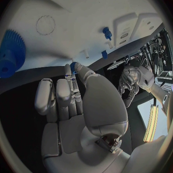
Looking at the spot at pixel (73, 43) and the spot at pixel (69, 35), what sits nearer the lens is the spot at pixel (69, 35).
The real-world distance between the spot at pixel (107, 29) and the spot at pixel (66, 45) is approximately 0.087 m.
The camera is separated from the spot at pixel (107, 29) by 0.075 m.
